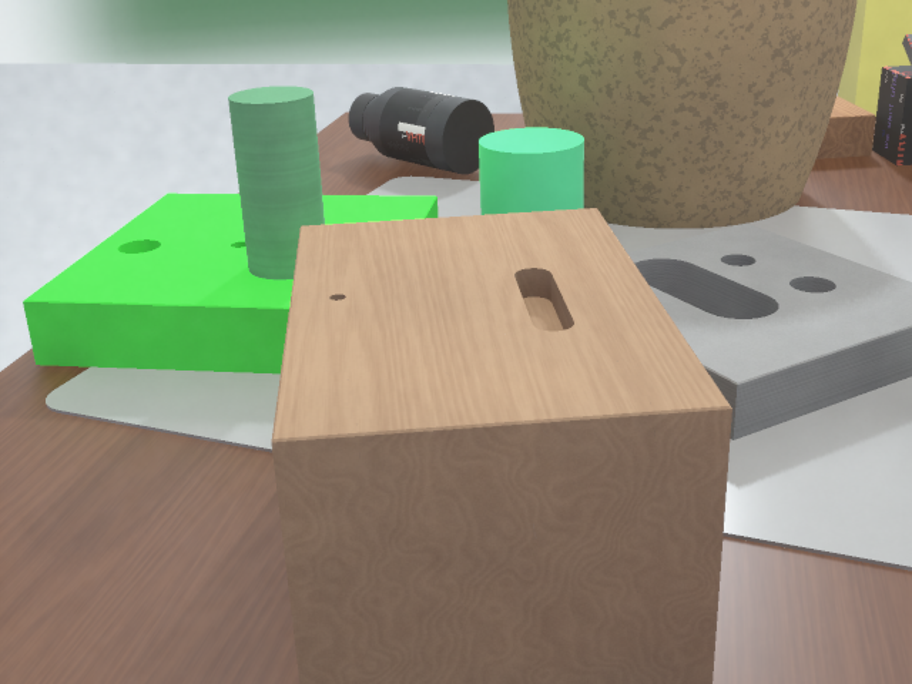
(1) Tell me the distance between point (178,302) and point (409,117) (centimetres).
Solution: 28
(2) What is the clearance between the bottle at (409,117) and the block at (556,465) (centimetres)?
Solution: 29
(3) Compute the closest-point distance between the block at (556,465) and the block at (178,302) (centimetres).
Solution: 4
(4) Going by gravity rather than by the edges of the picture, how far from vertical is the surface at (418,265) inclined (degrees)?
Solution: 90
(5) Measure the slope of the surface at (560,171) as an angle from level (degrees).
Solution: 90
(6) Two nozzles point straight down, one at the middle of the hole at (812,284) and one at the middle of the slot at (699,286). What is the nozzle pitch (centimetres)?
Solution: 4
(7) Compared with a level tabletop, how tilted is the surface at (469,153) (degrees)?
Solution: 90
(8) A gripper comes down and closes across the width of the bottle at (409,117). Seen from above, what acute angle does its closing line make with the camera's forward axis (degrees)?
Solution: 45
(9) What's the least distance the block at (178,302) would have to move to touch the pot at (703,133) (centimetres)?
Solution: 7
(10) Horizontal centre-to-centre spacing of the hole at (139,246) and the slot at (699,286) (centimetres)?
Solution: 23
